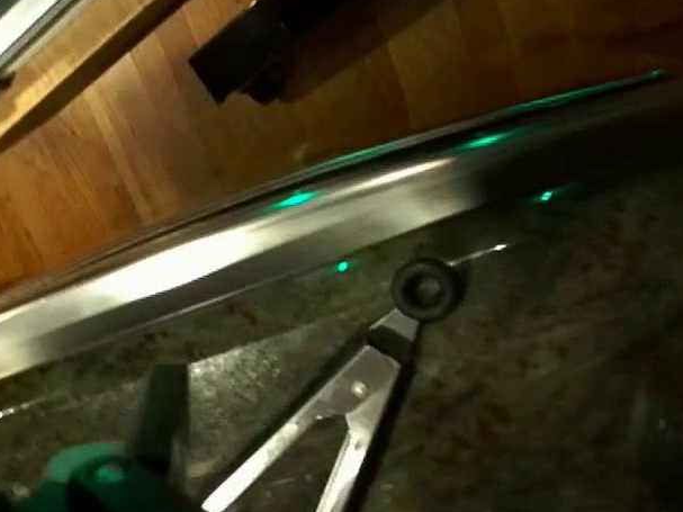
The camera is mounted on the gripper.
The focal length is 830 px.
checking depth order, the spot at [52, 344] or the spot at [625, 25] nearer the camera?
the spot at [52, 344]
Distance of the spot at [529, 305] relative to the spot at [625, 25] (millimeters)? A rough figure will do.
approx. 939 millimetres
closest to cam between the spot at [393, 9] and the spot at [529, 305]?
the spot at [529, 305]
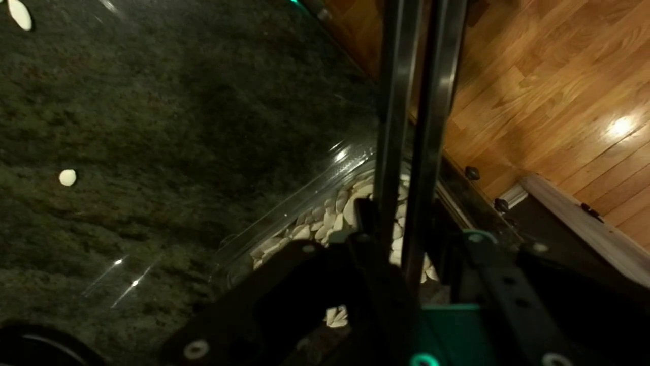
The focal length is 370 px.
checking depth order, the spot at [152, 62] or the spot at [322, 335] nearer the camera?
the spot at [152, 62]
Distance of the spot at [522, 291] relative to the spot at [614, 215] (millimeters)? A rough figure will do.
approx. 1406 millimetres
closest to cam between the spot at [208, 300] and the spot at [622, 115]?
the spot at [208, 300]
